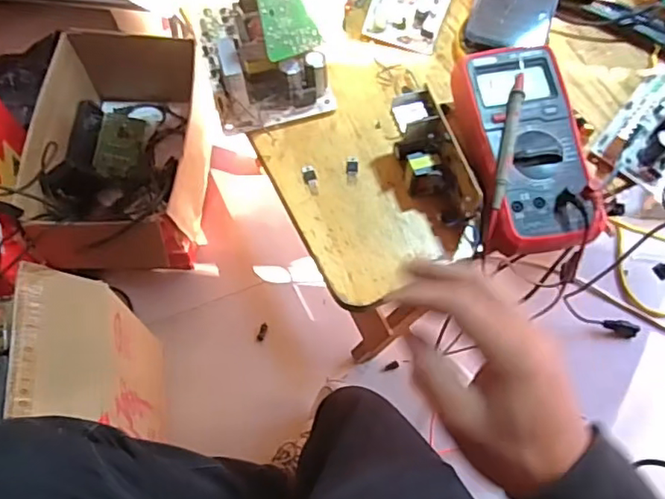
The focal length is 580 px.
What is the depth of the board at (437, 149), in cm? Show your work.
Edges: (399, 95), (462, 224)
Physical size ≈ 12.3 cm
Apparent size = √((462 − 399)² + (224 − 95)²) = 144 px
Depth = focal length × physical size ÷ apparent size = 580 × 12.3 ÷ 144 = 49.5 cm
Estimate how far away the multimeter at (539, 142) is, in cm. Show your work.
Edges: (492, 50), (554, 250)
Physical size ≈ 18.0 cm
Apparent size = √((554 − 492)² + (250 − 50)²) = 209 px
Depth = focal length × physical size ÷ apparent size = 580 × 18.0 ÷ 209 = 50.0 cm
